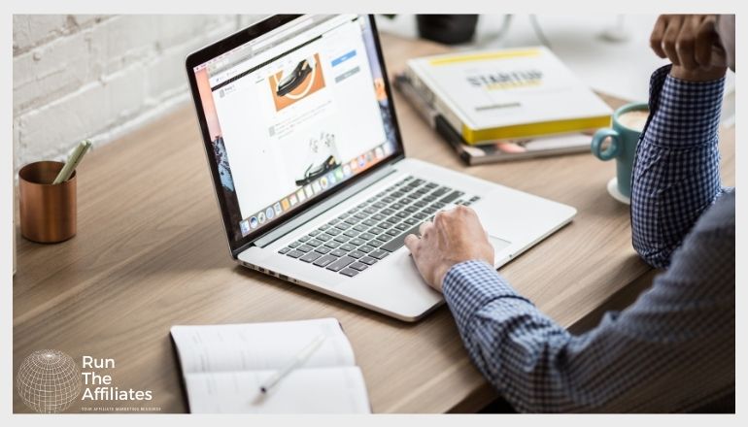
the open notebook seen at column 258, row 357 depth (from camera) = 5.2 feet.
the book with yellow cover seen at column 506, row 93 actual length = 0.9 feet.
distance from camera to the laptop keyboard seen at column 374, row 227 = 5.9 feet.
3D dist the laptop seen at column 332, row 166 to the laptop keyboard seen at column 374, row 227 = 0.3 feet.
